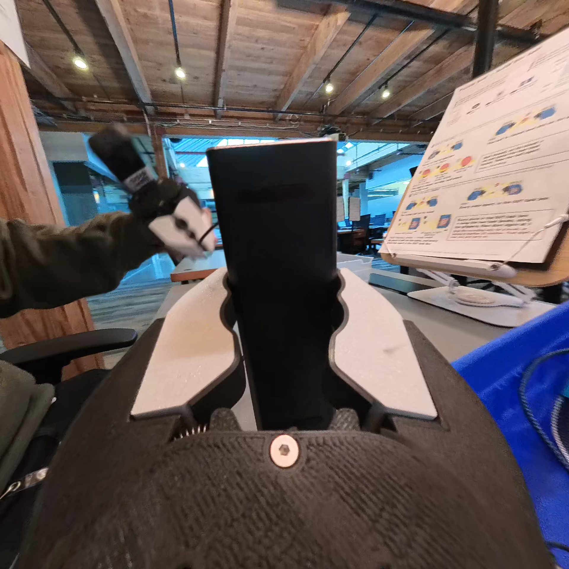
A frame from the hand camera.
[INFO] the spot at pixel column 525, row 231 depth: 33.8 cm
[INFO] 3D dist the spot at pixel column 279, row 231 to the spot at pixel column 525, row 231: 42.4 cm
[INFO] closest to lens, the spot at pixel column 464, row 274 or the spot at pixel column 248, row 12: the spot at pixel column 464, row 274
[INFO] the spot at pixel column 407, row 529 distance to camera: 4.0 cm
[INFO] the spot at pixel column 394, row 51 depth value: 356.2 cm
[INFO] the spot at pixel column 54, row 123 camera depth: 402.4 cm
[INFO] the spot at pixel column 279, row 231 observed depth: 9.7 cm
